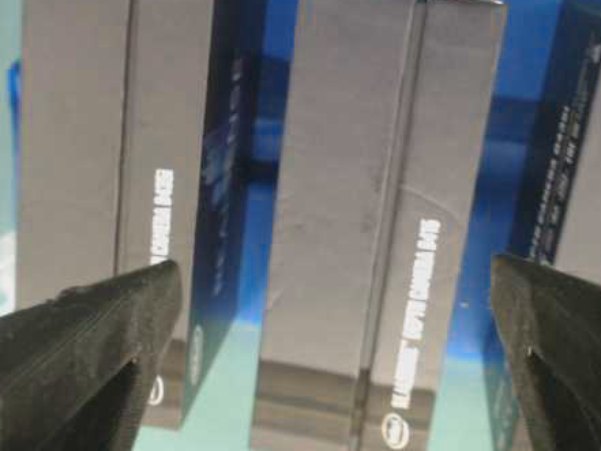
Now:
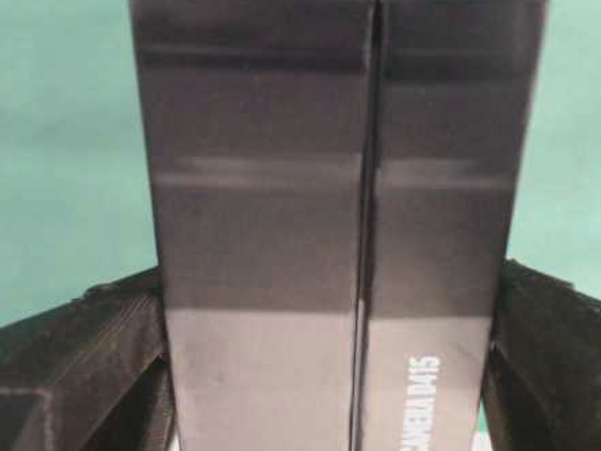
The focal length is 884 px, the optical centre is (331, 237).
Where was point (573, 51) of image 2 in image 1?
out of view
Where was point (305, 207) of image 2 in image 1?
out of view
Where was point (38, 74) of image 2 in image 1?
out of view
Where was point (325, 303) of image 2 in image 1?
out of view
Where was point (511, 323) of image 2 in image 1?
on the gripper
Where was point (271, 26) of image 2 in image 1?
out of view
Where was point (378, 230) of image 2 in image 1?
out of view
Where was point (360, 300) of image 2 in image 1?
out of view
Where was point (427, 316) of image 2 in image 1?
out of view
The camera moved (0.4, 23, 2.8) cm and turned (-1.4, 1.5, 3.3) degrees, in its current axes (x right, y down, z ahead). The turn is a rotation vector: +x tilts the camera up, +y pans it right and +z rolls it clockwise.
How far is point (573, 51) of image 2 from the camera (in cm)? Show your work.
Match in image 1: out of view, so can't triangulate
Depth ≈ 39.7 cm
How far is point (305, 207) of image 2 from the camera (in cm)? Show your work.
Match in image 1: out of view, so can't triangulate
Depth ≈ 12.4 cm
